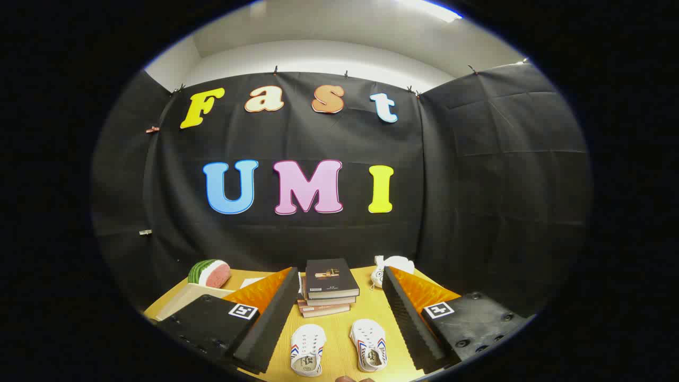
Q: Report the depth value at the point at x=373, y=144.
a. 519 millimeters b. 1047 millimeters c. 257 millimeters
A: b. 1047 millimeters
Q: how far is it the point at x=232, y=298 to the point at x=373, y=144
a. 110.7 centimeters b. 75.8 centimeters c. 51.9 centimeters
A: a. 110.7 centimeters
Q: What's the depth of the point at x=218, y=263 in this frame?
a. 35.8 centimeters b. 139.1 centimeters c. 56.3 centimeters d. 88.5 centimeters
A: c. 56.3 centimeters
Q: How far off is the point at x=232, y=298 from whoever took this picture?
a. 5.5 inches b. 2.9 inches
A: b. 2.9 inches
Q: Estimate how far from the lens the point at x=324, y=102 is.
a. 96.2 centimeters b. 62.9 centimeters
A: a. 96.2 centimeters
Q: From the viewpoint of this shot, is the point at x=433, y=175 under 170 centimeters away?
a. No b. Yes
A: b. Yes
